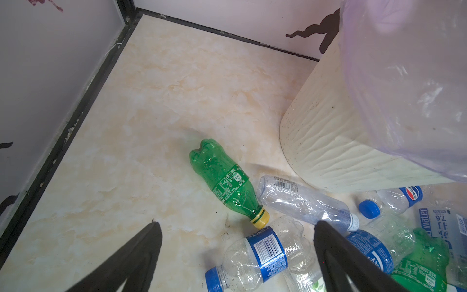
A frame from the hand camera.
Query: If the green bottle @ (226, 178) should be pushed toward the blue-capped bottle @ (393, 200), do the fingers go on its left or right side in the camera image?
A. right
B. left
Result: B. left
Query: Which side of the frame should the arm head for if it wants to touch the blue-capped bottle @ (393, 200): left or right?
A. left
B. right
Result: B. right
